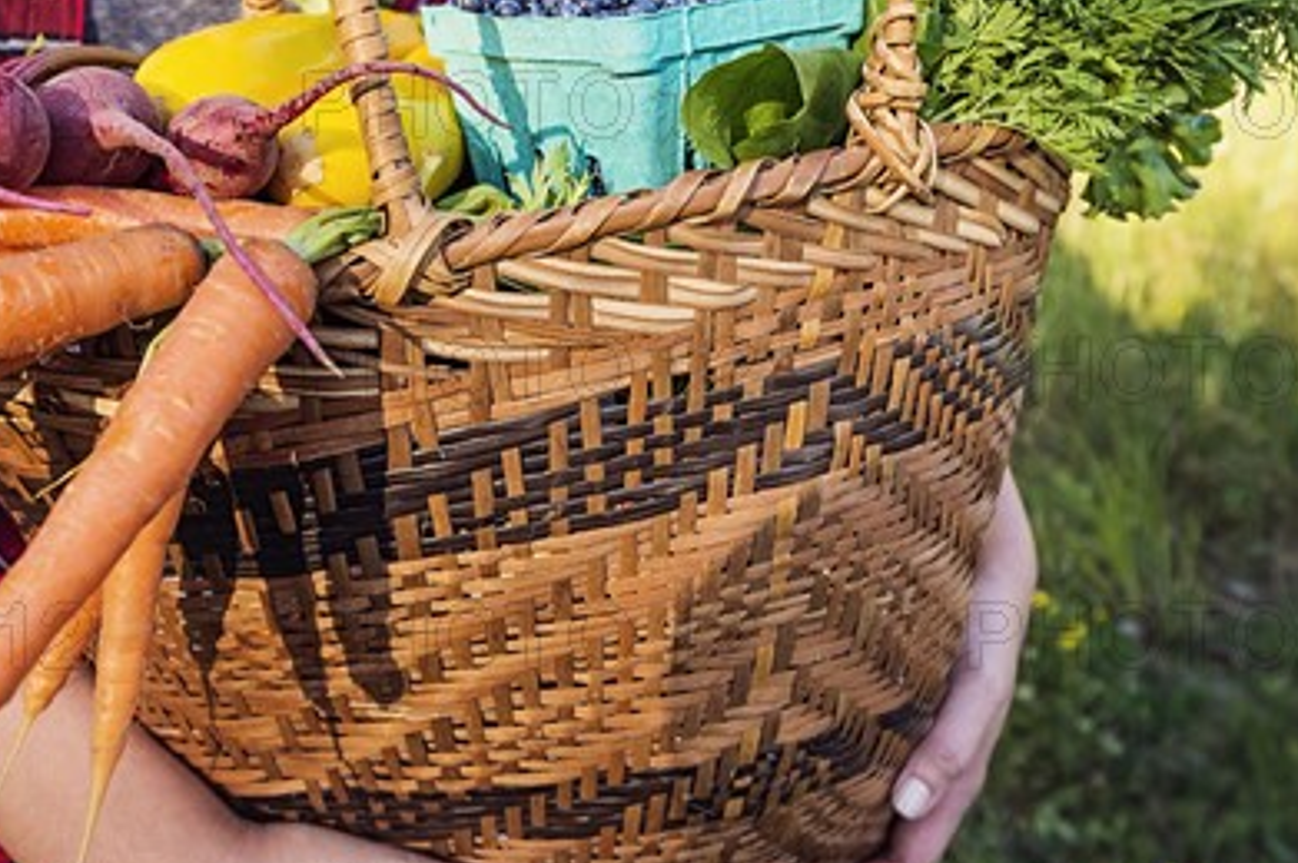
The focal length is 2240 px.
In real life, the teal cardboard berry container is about 13.1 cm long.
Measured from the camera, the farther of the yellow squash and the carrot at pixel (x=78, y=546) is the yellow squash.
